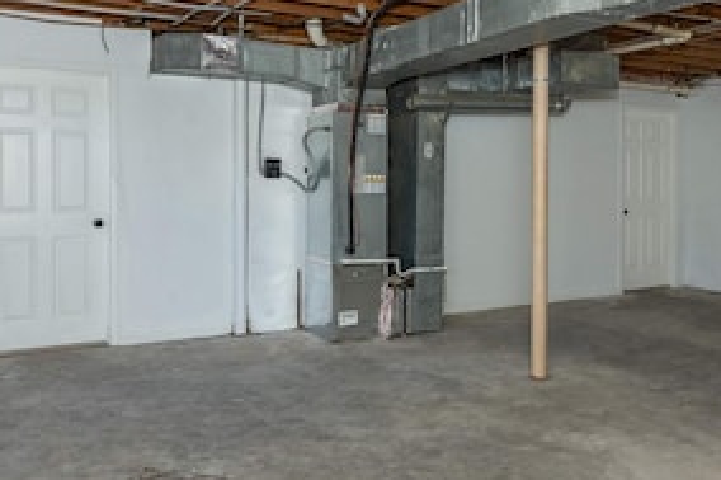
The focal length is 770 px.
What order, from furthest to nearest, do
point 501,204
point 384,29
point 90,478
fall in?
point 501,204, point 384,29, point 90,478

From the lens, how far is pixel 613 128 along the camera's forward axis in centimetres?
764

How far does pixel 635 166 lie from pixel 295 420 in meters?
5.46

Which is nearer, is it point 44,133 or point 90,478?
point 90,478

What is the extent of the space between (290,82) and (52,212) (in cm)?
190

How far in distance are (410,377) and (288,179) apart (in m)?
2.27

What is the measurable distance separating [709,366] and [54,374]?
13.6ft

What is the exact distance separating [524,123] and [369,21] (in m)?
2.58

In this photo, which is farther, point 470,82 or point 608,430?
point 470,82

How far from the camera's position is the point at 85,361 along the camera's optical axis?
18.1 ft

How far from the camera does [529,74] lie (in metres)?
6.01

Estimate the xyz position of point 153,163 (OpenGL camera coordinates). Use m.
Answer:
(-1.47, 0.58, -6.06)

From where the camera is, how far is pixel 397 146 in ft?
20.4

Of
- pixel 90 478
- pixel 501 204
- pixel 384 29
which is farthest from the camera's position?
pixel 501 204

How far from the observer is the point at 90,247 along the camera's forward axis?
19.6 feet

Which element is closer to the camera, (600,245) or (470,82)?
(470,82)

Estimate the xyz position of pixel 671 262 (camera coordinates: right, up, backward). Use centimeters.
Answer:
(353, -27, -824)

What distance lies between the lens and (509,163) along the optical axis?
23.7 ft

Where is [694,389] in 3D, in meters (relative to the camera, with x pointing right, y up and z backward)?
(1.98, -0.89, -4.31)

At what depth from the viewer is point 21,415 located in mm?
4389

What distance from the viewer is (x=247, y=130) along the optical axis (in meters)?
6.28

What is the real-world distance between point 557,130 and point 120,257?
13.4 ft

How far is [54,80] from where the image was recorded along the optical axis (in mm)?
5809
